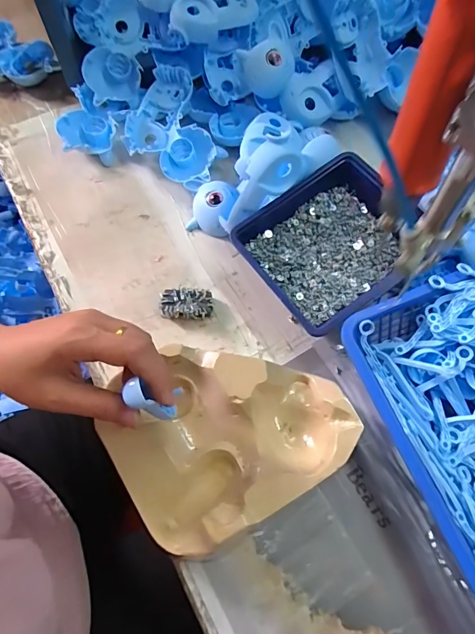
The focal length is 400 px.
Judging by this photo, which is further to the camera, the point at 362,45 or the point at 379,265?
the point at 362,45

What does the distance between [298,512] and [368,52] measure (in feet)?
1.78

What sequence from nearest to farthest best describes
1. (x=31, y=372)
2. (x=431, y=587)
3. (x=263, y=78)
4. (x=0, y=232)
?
(x=31, y=372)
(x=431, y=587)
(x=263, y=78)
(x=0, y=232)

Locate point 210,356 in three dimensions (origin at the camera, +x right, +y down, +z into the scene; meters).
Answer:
(-0.024, 0.035, 0.369)

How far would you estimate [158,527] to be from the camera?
318 mm

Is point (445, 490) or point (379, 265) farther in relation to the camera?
point (379, 265)

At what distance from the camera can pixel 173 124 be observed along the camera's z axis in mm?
518

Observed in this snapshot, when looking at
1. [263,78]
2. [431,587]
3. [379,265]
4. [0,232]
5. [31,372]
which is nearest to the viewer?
[31,372]

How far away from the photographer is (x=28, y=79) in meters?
0.57

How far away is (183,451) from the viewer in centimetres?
34.3

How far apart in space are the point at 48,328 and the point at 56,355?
0.02 meters

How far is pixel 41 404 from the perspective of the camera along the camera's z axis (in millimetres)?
275

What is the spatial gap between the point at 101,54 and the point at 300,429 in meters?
0.54

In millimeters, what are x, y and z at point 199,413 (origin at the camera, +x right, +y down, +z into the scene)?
(-33, 85, 364)

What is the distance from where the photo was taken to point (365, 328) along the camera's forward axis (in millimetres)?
358

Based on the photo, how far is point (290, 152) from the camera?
0.39m

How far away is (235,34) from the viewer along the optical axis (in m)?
0.51

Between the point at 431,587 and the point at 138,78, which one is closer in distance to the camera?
the point at 431,587

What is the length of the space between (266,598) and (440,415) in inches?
8.18

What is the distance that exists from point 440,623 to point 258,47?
599 mm

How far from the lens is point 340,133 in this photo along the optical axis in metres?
0.56

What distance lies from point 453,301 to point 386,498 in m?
0.18

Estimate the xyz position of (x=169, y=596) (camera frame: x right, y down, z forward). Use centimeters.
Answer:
(-7.7, 31.5, 48.0)
